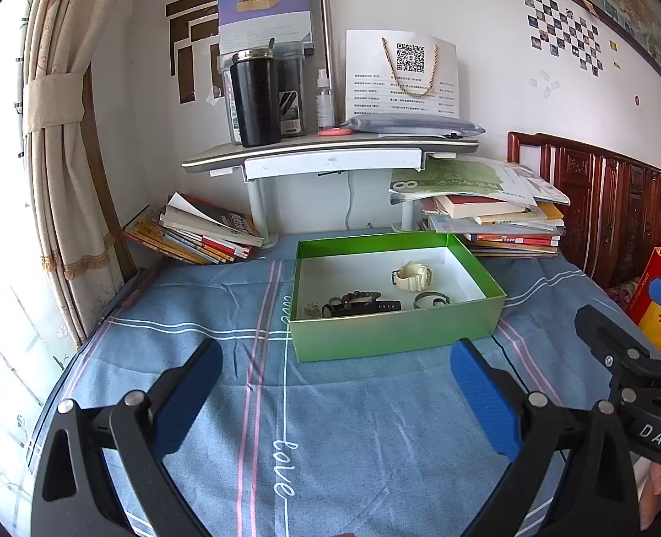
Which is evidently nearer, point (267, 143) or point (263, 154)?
point (263, 154)

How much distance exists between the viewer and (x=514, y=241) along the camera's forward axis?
0.487m

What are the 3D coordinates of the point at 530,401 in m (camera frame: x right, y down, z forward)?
(0.061, 0.042, 0.064)

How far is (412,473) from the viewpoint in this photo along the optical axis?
208 mm

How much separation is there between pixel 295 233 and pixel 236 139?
321mm

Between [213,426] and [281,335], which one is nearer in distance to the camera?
[213,426]

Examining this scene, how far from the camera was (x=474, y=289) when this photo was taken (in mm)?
394

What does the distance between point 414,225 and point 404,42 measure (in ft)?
1.378

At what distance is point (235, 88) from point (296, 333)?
36.0cm

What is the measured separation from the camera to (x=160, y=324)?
41.5 centimetres

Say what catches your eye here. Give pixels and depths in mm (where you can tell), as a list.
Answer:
- blue cloth [358, 427]: 262 mm
- dark beaded bracelet [358, 297]
- cream watch [412, 275]
- thin bangle [431, 299]

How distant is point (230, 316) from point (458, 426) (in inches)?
14.24

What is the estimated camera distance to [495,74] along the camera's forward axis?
512 mm

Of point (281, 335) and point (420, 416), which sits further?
point (281, 335)

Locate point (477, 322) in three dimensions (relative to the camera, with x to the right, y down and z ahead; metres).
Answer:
(0.190, 0.071, 0.327)

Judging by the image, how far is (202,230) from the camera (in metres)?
0.506

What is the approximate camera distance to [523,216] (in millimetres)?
439

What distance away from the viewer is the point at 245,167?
0.358 metres
